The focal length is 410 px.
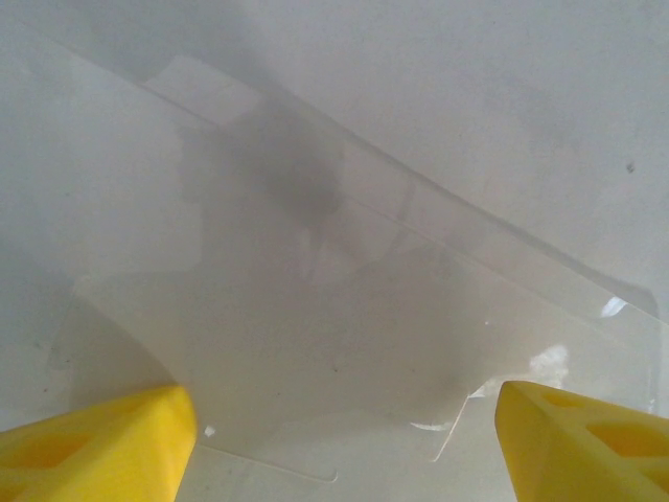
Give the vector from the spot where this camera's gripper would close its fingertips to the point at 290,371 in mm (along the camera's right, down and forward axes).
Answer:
(-12, -7, 2)

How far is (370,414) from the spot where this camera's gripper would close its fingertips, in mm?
12

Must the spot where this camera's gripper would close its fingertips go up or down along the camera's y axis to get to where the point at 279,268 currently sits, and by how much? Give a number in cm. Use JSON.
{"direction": "up", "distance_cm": 3.1}

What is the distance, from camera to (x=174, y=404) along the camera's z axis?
0.086 m

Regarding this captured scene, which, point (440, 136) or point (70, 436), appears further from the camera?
point (440, 136)

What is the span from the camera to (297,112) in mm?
86

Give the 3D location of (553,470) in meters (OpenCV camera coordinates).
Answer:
(0.038, 0.038, 0.071)

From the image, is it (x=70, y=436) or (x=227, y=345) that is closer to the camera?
(x=70, y=436)

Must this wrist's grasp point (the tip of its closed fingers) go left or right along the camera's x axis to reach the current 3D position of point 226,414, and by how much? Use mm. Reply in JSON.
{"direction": "left", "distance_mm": 27}

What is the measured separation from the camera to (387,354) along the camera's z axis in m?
0.099

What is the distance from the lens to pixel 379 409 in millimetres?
101

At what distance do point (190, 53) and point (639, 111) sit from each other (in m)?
0.105

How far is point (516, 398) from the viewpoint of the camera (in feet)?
0.276

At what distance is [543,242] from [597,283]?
2.1cm

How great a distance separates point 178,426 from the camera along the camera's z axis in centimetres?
8.8

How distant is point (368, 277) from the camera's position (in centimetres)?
9.5

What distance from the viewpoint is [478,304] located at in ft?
0.331

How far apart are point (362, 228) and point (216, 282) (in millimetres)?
34

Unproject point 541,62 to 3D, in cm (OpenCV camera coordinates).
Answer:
(4.7, -4.3, 9.3)

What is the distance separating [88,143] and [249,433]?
2.83 inches

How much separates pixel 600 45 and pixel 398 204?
0.061 meters

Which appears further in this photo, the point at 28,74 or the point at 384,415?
the point at 384,415

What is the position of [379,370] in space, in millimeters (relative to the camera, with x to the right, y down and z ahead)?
(11, 29, 99)

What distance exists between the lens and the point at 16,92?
77 mm
